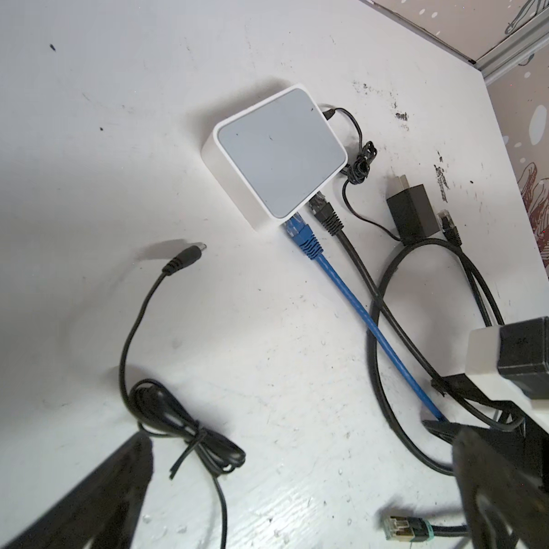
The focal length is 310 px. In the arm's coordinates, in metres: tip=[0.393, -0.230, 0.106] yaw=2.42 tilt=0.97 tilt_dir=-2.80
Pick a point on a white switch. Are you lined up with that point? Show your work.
White switch: pixel (277, 152)
Spot straight below the gripper: (205, 422)
Gap right in the picture ≈ 0.031 m
Gap up in the picture ≈ 0.159 m
Picture right, in the arm's axes = (cos(yaw), sin(yaw)) = (cos(2.42), sin(2.42)) = (-0.751, 0.661)
Picture up, in the arm's axes = (-sin(yaw), cos(yaw)) = (-0.661, -0.751)
Move = gap right × picture right + gap up × picture up = 0.031 × (-0.751, 0.661) + 0.159 × (-0.661, -0.751) = (-0.128, -0.099) m
New position = tip + move = (0.393, -0.230) + (-0.128, -0.099) = (0.265, -0.329) m
Distance to move = √((-0.128)² + (-0.099)²) = 0.162 m
Lined up (within 0.02 m)? 0.162 ≥ 0.02, so no
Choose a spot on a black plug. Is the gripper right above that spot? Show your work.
Black plug: pixel (327, 216)
Spot straight below the gripper: (205, 422)
Gap right in the picture ≈ 0.086 m
Gap up in the picture ≈ 0.136 m
Picture right, in the arm's axes = (cos(yaw), sin(yaw)) = (cos(2.42), sin(2.42)) = (-0.751, 0.661)
Picture up, in the arm's axes = (-sin(yaw), cos(yaw)) = (-0.661, -0.751)
Move = gap right × picture right + gap up × picture up = 0.086 × (-0.751, 0.661) + 0.136 × (-0.661, -0.751) = (-0.154, -0.045) m
New position = tip + move = (0.393, -0.230) + (-0.154, -0.045) = (0.239, -0.275) m
Distance to move = √((-0.154)² + (-0.045)²) = 0.160 m
Lined up (within 0.02 m)? 0.160 ≥ 0.02, so no
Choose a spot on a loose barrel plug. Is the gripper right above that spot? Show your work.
Loose barrel plug: pixel (187, 257)
Spot straight below the gripper: (205, 422)
Gap right in the picture ≈ -0.018 m
Gap up in the picture ≈ 0.078 m
Picture right, in the arm's axes = (cos(yaw), sin(yaw)) = (cos(2.42), sin(2.42)) = (-0.751, 0.661)
Picture up, in the arm's axes = (-sin(yaw), cos(yaw)) = (-0.661, -0.751)
Move = gap right × picture right + gap up × picture up = -0.018 × (-0.751, 0.661) + 0.078 × (-0.661, -0.751) = (-0.038, -0.070) m
New position = tip + move = (0.393, -0.230) + (-0.038, -0.070) = (0.355, -0.300) m
Distance to move = √((-0.038)² + (-0.070)²) = 0.080 m
Lined up (within 0.02 m)? 0.080 ≥ 0.02, so no
